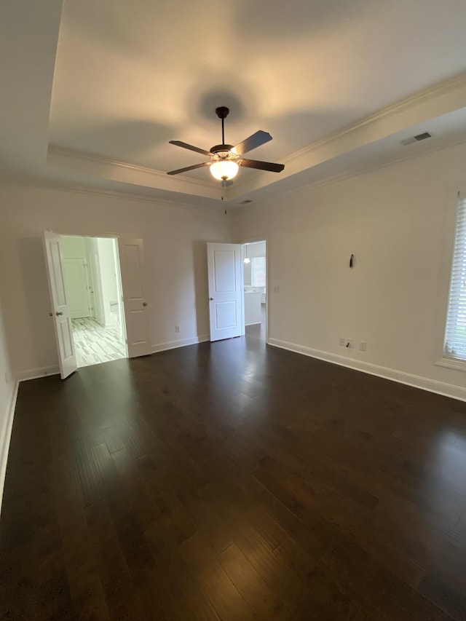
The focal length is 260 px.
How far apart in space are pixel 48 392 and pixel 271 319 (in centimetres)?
382

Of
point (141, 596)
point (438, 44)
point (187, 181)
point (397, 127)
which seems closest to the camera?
point (141, 596)

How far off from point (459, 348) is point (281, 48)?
11.3 feet

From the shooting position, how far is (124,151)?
11.1 ft

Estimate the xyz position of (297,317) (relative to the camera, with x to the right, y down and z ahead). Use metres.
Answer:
(1.18, 0.12, 4.79)

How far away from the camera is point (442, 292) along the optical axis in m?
3.05

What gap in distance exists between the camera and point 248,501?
1751 millimetres

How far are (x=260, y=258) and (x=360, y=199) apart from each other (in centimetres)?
754

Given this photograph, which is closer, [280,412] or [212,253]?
[280,412]

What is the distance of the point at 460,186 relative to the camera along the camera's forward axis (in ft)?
9.31

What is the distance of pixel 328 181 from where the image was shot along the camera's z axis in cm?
400

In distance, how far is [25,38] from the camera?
5.03 feet

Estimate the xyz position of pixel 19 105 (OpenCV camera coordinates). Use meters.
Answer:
(-1.72, -1.65, 2.10)

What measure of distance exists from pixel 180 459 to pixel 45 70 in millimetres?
3015

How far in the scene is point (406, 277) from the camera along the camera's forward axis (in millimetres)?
3318

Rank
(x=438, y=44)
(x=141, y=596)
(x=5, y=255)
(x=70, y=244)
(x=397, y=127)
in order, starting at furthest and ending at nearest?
(x=70, y=244), (x=5, y=255), (x=397, y=127), (x=438, y=44), (x=141, y=596)

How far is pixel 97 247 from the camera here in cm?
716

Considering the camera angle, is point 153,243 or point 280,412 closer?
point 280,412

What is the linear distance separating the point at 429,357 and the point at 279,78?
3401 mm

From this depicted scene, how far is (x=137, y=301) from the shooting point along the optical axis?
4.75m

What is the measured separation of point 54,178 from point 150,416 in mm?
3474

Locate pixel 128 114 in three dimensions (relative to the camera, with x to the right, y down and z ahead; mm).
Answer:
(-1049, -1966, 2615)
